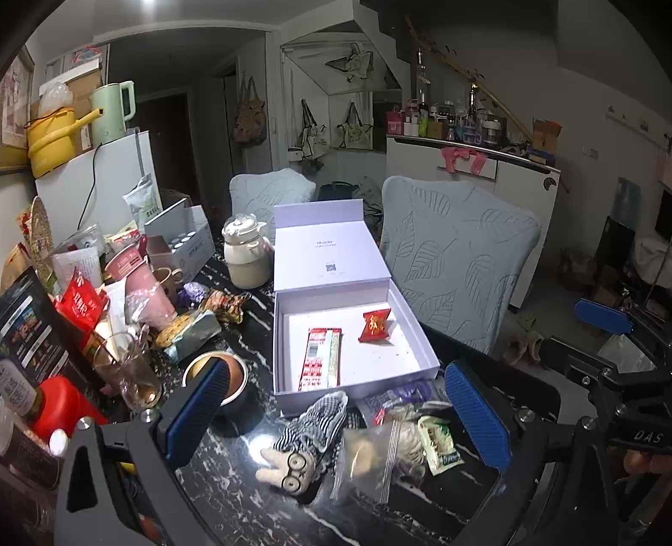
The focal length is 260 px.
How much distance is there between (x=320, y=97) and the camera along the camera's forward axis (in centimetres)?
196.4

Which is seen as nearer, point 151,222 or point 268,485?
point 268,485

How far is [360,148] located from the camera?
2430 mm

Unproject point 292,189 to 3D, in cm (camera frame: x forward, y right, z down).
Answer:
(72.5, -12.5, -24.4)

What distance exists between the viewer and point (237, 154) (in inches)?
105.57

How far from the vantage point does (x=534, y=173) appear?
108.3 centimetres

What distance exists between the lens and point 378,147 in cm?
245.2

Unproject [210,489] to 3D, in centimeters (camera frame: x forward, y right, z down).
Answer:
(21.3, -15.7, 26.8)

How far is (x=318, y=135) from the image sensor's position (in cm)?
207.7

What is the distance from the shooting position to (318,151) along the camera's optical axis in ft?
6.923

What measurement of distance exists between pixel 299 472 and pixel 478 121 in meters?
1.979

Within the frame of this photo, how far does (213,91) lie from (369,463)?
369.1 cm

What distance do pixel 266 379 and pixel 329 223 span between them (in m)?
0.410

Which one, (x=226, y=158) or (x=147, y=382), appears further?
(x=226, y=158)

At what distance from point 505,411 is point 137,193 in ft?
2.572

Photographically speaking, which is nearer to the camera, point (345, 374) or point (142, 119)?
point (345, 374)

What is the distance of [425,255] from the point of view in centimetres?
67.9
